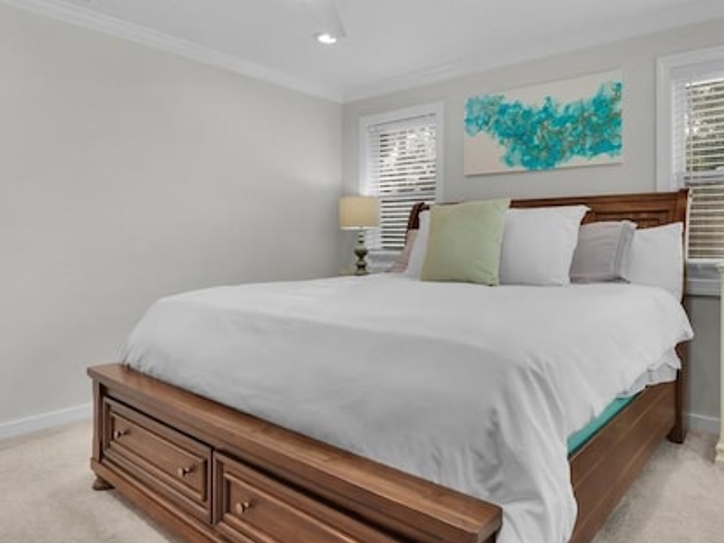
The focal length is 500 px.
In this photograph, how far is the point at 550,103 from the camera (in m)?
3.25

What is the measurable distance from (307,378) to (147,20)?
2834 mm

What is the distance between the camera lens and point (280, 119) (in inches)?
168

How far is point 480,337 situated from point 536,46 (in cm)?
281

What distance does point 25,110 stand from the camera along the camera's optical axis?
3076 millimetres

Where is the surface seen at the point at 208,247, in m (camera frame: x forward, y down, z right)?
(3.87, -0.19, -1.10)

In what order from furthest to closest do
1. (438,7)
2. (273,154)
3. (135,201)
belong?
(273,154) > (135,201) > (438,7)

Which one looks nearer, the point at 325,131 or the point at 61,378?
the point at 61,378

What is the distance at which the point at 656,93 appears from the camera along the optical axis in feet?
9.03

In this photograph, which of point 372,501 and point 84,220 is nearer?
point 372,501

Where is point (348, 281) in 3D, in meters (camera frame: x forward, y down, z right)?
(2.88, 0.05, -0.06)

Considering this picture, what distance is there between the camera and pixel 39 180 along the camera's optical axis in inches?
124

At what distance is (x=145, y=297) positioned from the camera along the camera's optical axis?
11.8ft

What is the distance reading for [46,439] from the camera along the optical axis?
3.08 metres

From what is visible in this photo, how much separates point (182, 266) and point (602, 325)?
2.98 metres

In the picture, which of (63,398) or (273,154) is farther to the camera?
(273,154)

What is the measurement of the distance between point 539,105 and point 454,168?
0.85 metres

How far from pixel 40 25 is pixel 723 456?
4326mm

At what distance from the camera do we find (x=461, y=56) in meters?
3.65

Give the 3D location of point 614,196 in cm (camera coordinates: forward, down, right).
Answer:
(291, -47, 159)

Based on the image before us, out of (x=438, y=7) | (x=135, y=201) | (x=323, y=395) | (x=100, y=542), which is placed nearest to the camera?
(x=323, y=395)

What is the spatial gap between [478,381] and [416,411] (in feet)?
0.61

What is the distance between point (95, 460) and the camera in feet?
7.75
